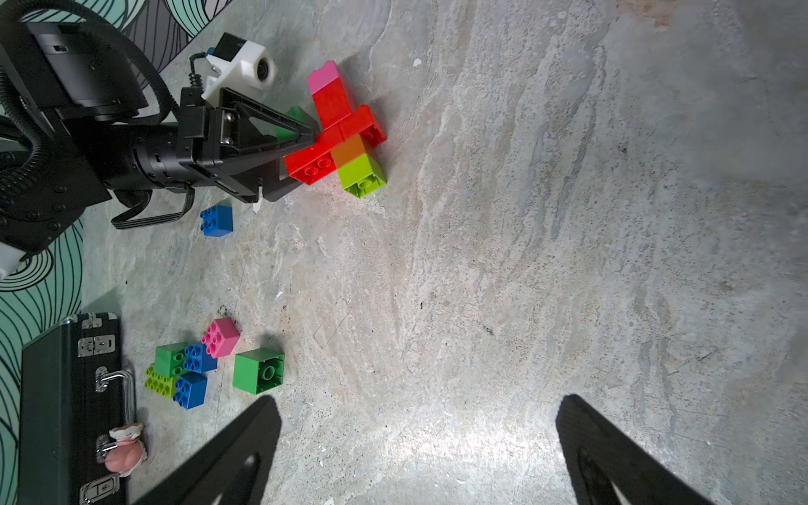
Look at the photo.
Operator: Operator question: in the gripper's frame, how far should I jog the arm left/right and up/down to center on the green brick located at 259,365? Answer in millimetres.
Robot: The sideways and vertical offset from the gripper's axis to the green brick located at 259,365 is 159 millimetres left and 142 millimetres down.
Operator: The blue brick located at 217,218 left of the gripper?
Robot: yes
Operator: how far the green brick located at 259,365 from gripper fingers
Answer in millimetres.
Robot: The fingertips are 260 millimetres from the green brick located at 259,365.
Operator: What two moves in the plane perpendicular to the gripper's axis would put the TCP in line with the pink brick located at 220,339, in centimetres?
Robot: To line the gripper up with the pink brick located at 220,339 in its own frame, it should move 23.0 centimetres left and 15.2 centimetres down.
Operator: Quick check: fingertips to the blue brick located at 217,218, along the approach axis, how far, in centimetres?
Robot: 27.6 centimetres in the pointing direction.
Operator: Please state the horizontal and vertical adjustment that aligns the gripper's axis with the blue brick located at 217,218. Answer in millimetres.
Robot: In the gripper frame, pointing the fingers straight at the blue brick located at 217,218 calls for a shift of 252 millimetres left and 40 millimetres down.
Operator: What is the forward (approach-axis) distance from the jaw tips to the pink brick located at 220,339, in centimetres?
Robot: 19.3 centimetres ahead.
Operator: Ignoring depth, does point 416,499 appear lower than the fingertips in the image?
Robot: Yes.
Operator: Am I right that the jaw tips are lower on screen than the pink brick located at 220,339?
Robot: Yes.
